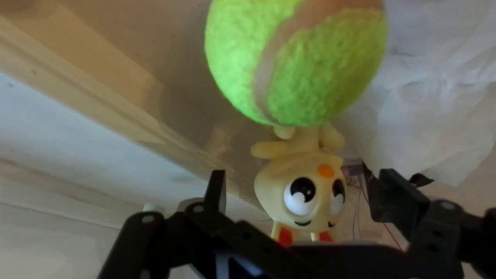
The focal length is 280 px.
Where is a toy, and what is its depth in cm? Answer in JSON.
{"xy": [300, 186], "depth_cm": 16.1}
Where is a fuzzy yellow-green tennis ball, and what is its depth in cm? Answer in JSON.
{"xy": [295, 49], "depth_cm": 7.7}
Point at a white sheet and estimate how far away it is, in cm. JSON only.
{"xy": [417, 127], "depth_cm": 16.3}
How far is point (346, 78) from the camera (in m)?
0.08
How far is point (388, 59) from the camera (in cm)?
15.7
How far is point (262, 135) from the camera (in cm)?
26.0
